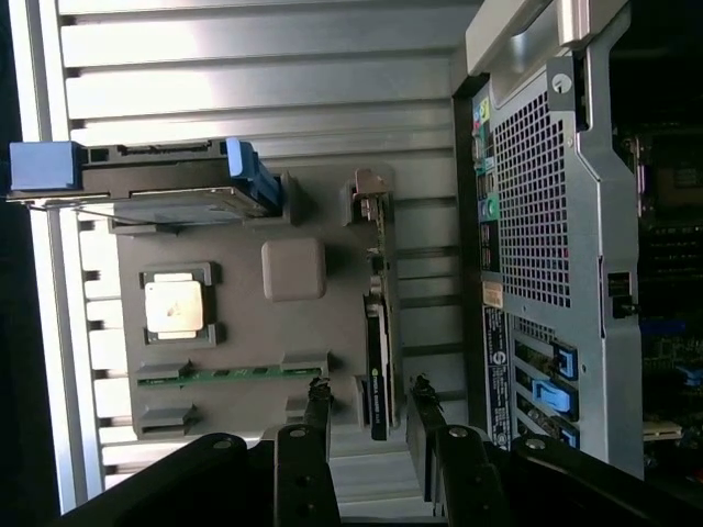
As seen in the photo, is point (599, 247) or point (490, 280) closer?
point (599, 247)

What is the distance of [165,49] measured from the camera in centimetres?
33.8

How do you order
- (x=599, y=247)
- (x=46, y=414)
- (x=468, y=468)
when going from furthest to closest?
(x=46, y=414) → (x=599, y=247) → (x=468, y=468)

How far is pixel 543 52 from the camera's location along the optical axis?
21.4 cm

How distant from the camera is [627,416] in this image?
186 mm

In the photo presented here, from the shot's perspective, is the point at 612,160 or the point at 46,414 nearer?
the point at 612,160

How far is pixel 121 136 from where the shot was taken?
1.116 ft

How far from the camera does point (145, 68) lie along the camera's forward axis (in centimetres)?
33.9

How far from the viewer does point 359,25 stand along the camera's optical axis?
0.340 m

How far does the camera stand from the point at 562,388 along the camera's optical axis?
8.50 inches

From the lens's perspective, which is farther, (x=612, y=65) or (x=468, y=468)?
(x=612, y=65)

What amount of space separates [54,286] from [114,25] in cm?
21.1

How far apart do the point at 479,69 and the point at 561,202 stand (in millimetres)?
123

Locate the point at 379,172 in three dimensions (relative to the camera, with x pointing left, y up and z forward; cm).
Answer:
(-2.3, 7.6, 34.3)

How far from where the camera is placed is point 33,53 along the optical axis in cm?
33.6

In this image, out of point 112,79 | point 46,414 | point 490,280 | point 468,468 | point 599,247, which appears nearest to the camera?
point 468,468

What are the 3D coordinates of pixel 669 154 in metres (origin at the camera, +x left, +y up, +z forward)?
(-0.248, 0.089, 0.332)

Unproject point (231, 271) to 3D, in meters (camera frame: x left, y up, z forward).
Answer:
(0.094, -0.003, 0.339)

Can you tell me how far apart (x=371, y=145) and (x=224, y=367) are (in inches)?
8.33

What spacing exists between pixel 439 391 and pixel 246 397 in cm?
15.6

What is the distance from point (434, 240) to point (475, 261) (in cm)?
3.7

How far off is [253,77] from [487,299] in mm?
251

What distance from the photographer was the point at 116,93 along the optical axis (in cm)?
33.9
